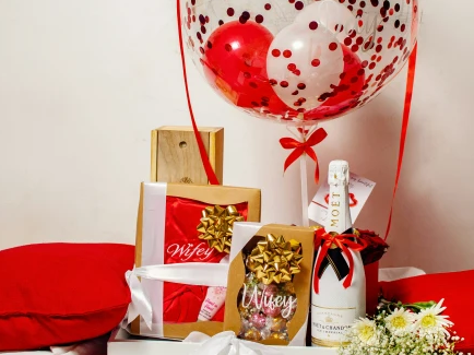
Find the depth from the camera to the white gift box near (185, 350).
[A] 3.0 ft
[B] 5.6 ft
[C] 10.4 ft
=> [B] 5.6 ft
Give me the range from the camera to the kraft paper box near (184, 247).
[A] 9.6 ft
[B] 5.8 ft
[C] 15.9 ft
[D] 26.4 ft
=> [B] 5.8 ft
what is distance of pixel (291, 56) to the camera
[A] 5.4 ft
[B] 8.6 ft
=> [A] 5.4 ft
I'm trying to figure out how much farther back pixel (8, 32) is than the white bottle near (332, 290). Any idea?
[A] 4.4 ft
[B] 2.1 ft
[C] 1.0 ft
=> [B] 2.1 ft
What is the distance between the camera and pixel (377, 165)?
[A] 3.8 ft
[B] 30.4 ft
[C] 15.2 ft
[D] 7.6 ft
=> [D] 7.6 ft
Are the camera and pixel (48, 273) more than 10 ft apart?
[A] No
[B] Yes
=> [A] No
